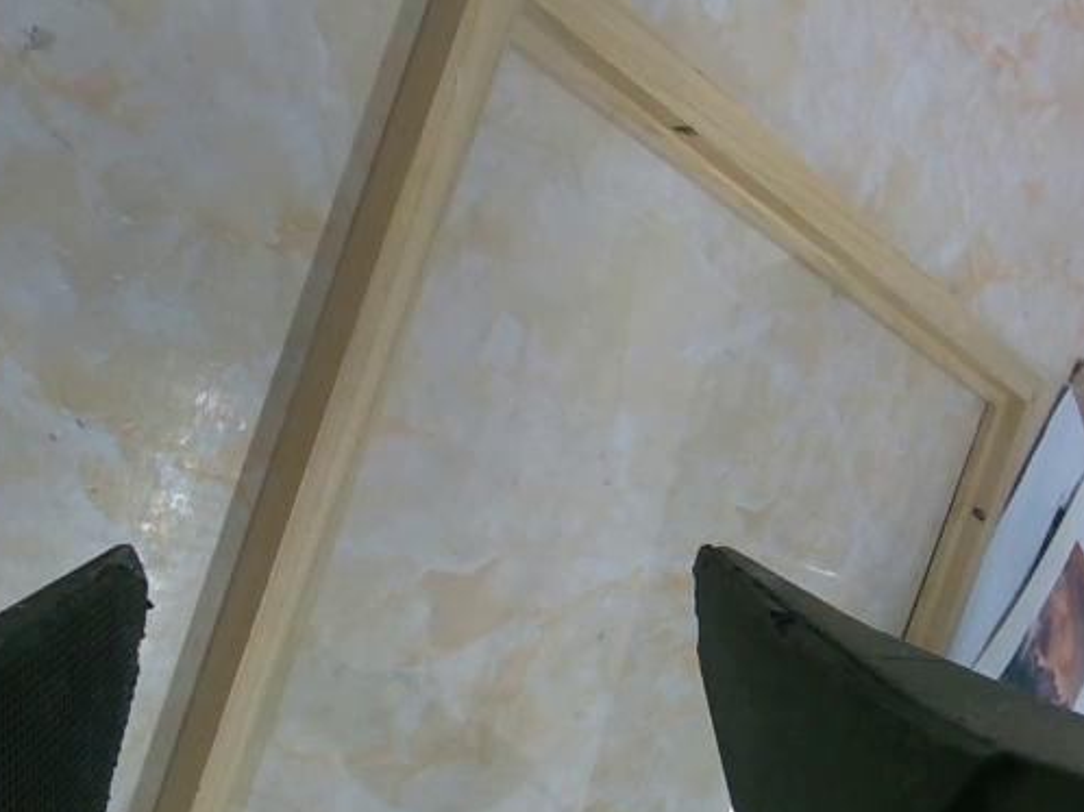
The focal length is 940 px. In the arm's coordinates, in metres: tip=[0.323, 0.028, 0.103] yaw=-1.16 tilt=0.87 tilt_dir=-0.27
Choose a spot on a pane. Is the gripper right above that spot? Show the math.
Pane: pixel (651, 401)
Where the gripper would land: (190, 463)
Error right in the picture ≈ 0.164 m
Error up in the picture ≈ -0.003 m
Picture right, in the arm's axes = (cos(yaw), sin(yaw)) = (cos(-1.16), sin(-1.16)) = (0.399, -0.917)
Picture up, in the arm's axes = (-sin(yaw), cos(yaw)) = (0.917, 0.399)
Move = error right * picture right + error up * picture up = 0.164 * (0.399, -0.917) + (-0.003) * (0.917, 0.399) = (0.063, -0.152) m
New position = tip + move = (0.323, 0.028) + (0.063, -0.152) = (0.386, -0.124) m
Distance to move = sqrt(0.063^2 + (-0.152)^2) = 0.165 m
Lined up (within 0.02 m)? 0.165 >= 0.02, so no
